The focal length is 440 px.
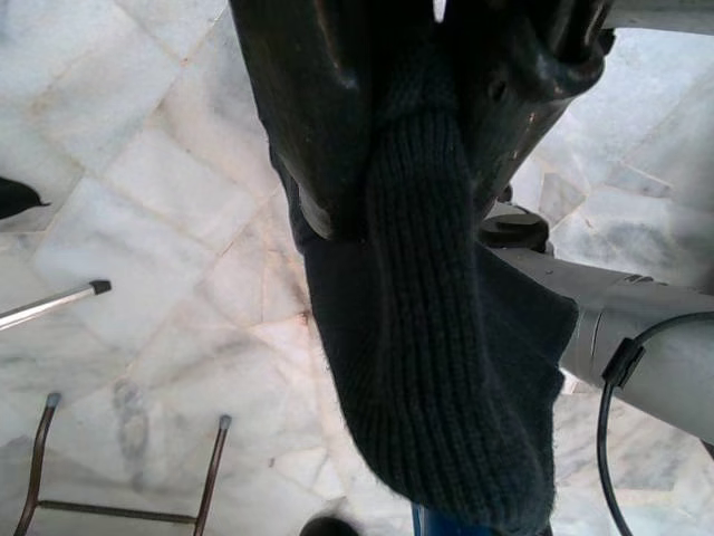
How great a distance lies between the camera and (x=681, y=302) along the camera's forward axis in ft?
0.86

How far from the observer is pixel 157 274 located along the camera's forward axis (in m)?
0.90

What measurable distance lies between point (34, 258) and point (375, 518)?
1.07 metres

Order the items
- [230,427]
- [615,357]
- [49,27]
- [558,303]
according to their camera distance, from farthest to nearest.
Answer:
1. [230,427]
2. [49,27]
3. [615,357]
4. [558,303]

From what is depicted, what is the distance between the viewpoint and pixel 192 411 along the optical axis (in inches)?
41.61

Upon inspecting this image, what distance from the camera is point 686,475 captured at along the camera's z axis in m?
1.21

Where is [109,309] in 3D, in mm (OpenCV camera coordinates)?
(-519, 74, 923)

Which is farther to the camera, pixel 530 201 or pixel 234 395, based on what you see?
pixel 234 395

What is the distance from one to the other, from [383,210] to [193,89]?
81.4 cm

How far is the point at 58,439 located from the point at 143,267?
1.778 feet

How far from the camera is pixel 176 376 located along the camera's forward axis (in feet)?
3.31

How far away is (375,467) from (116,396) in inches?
44.85

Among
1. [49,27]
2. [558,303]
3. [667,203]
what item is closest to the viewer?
[558,303]

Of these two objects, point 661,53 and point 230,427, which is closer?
point 661,53

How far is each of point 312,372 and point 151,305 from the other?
14.89 inches

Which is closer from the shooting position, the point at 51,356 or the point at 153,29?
the point at 153,29

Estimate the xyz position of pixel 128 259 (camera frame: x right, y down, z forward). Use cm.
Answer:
(-45.7, -2.9, 88.1)

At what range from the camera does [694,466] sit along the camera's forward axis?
1.19m

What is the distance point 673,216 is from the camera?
0.90 metres

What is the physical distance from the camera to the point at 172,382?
101.5cm

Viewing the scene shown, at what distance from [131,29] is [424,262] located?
0.86 meters

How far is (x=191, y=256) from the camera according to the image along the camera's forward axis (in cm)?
88.7

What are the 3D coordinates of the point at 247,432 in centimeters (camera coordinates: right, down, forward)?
(-27.7, 39.1, 109.9)
